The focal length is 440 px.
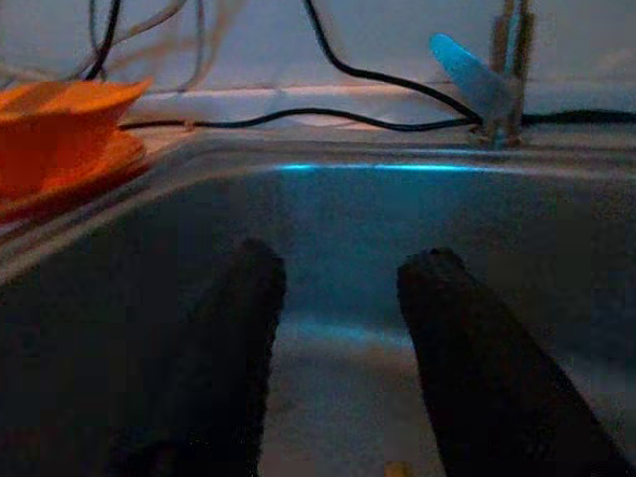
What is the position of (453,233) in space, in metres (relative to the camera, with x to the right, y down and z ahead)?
(0.097, -0.004, 0.309)

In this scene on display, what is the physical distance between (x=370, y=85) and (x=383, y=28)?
1.79 inches

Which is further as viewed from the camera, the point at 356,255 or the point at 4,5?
the point at 4,5

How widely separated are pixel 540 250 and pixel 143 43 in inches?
15.65

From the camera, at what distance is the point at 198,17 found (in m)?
0.393

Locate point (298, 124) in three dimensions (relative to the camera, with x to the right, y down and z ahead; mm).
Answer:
(-18, -107, 402)

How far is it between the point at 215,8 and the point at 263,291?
38.0 cm

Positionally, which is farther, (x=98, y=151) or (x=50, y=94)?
(x=50, y=94)

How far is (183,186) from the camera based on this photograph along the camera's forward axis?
0.312 metres

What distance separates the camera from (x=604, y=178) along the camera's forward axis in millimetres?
264

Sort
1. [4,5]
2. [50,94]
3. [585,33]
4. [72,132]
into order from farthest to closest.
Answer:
[4,5] > [50,94] > [585,33] > [72,132]

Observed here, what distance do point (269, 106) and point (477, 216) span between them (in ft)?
0.726

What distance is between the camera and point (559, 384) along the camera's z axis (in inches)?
2.45

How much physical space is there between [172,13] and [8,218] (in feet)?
0.810

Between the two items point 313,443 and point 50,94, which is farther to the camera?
point 50,94

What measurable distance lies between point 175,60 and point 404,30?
0.225 m

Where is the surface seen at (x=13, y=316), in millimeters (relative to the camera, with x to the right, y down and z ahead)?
(-151, 38, 213)

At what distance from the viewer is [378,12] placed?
0.341m

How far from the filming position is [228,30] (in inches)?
15.47

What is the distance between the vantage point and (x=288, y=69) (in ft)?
1.300

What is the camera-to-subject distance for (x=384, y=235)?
0.326 m

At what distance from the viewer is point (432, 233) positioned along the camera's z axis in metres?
0.314

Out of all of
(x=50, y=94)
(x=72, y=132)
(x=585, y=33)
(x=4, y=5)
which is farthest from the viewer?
(x=4, y=5)
